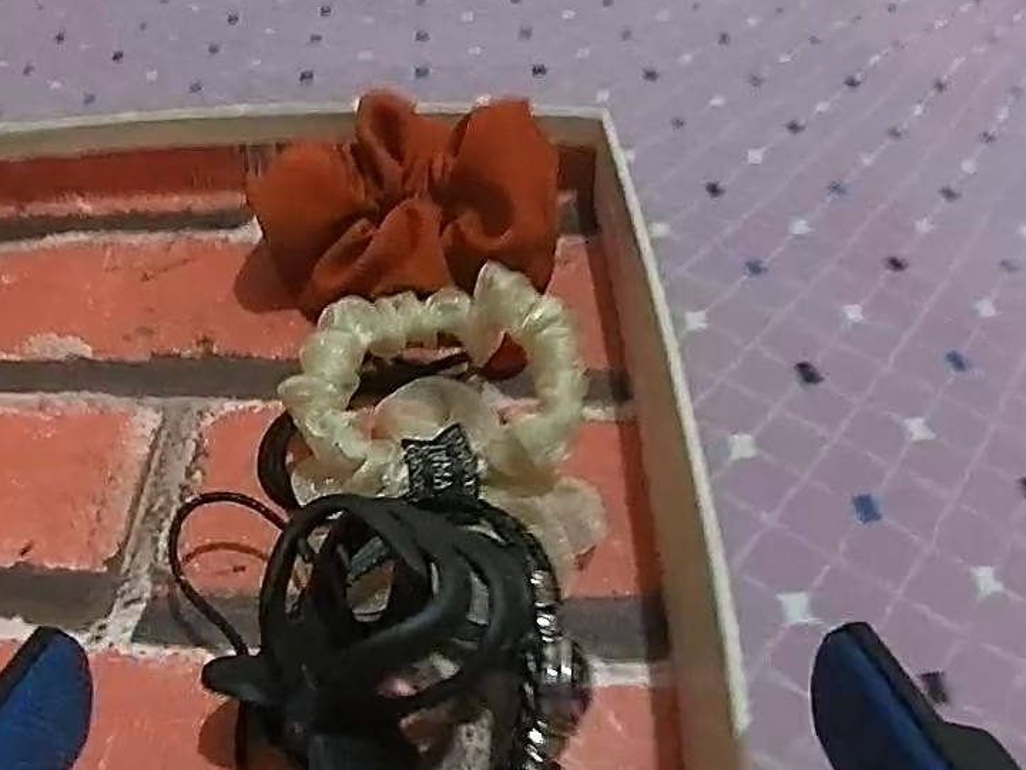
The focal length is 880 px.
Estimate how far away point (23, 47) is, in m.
0.460
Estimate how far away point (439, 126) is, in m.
0.279
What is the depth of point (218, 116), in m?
0.294
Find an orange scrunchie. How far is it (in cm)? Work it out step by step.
Pixel: (408, 204)
Edge pixels: (256, 214), (557, 177)
Size in pixels = √((557 - 256)² + (214 - 177)²) = 303 px
Actual size ≈ 8.5 cm
Depth = focal length · actual size / size in pixels = 880 · 8.5 / 303 = 24.7 cm
